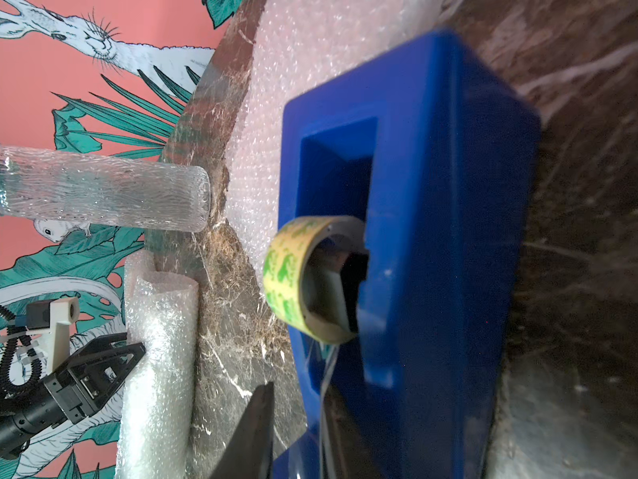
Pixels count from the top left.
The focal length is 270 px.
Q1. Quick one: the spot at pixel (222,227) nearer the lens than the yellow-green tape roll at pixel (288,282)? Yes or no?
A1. no

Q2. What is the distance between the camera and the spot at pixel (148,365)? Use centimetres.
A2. 33.2

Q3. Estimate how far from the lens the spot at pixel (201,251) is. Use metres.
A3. 0.365

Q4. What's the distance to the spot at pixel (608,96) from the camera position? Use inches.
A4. 3.5

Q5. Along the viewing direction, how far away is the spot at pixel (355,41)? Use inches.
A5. 5.3

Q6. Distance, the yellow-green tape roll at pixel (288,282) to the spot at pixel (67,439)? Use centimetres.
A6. 100.6

